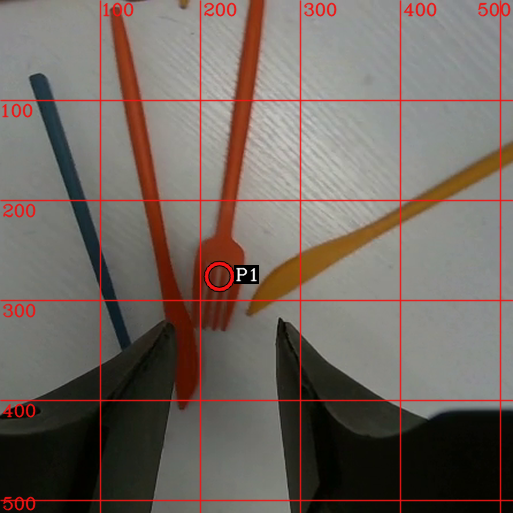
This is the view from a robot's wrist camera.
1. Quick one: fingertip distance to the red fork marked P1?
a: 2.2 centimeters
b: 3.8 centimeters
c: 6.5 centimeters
c
